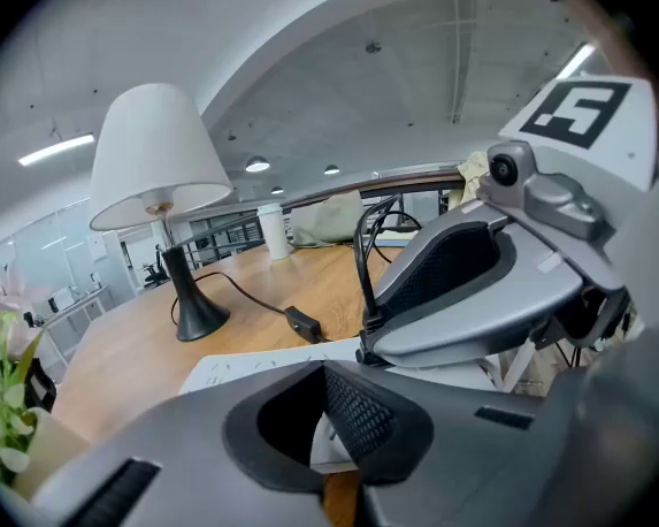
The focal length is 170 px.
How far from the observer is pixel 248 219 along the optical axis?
4.200 ft

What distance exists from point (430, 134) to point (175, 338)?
5.710 metres

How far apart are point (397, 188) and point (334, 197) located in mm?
279

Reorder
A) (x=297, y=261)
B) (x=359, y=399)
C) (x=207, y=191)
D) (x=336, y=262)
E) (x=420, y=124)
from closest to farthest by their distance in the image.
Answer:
1. (x=359, y=399)
2. (x=207, y=191)
3. (x=336, y=262)
4. (x=297, y=261)
5. (x=420, y=124)

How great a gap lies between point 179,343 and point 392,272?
30.7 cm

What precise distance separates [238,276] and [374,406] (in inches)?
20.35

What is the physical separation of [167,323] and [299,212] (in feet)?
2.012

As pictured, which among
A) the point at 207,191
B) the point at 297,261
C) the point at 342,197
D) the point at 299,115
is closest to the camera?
the point at 207,191

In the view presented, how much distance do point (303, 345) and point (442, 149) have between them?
19.127ft

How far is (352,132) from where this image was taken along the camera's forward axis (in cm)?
381.2

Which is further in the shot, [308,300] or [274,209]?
[274,209]

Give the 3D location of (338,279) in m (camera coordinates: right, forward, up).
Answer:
(0.018, 0.344, -0.031)

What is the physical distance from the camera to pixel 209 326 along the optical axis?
0.224 metres

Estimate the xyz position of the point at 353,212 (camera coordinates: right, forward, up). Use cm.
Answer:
(8.6, 61.1, 18.4)

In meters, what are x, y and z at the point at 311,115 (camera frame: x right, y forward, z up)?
(-0.360, 2.990, 3.050)

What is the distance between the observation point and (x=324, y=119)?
317.8cm

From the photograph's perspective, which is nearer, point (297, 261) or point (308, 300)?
point (308, 300)

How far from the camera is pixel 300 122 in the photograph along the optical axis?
124.56 inches

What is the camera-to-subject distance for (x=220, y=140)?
3010mm

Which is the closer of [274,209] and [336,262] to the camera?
[336,262]

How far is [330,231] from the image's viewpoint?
63.6 cm

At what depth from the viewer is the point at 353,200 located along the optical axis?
0.616 m

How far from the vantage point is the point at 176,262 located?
0.204 meters
